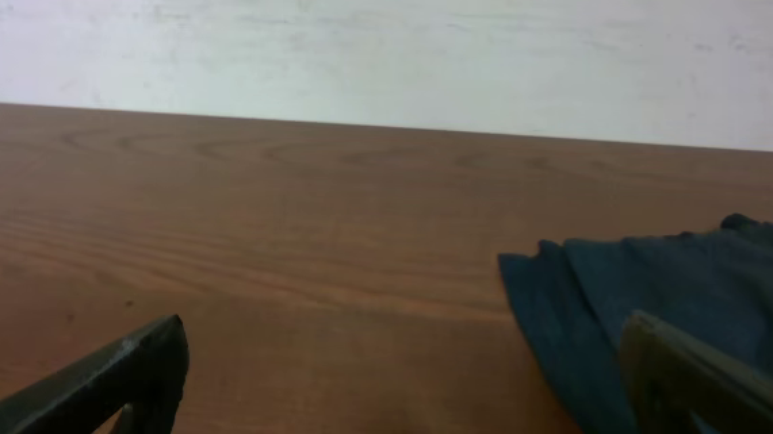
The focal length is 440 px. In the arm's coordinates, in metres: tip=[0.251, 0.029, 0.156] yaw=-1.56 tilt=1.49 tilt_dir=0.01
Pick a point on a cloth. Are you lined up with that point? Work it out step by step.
Cloth: pixel (738, 283)
Going straight down, the gripper lands: below the image
Error right in the image ≈ 0.253 m
Error up in the image ≈ 0.189 m
Image right, in the arm's axes = (cos(yaw), sin(yaw)) = (cos(-1.56), sin(-1.56)) = (0.011, -1.000)
Image up, in the arm's axes = (-sin(yaw), cos(yaw)) = (1.000, 0.011)
Move = error right · image right + error up · image up = 0.253 · (0.011, -1.000) + 0.189 · (1.000, 0.011) = (0.192, -0.251) m
Target = tip + move = (0.251, 0.029) + (0.192, -0.251) = (0.443, -0.222) m
Distance to move = √(0.192² + (-0.251)²) = 0.316 m
Lined up (within 0.02 m)? 0.316 ≥ 0.02, so no
